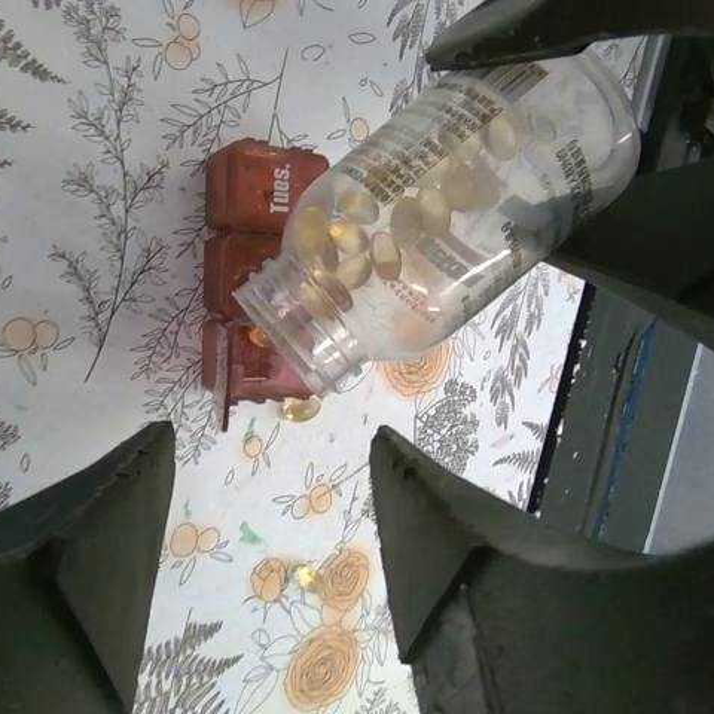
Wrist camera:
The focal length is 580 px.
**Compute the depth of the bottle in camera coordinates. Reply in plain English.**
121 millimetres.

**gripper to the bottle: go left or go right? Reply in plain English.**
Easy: right.

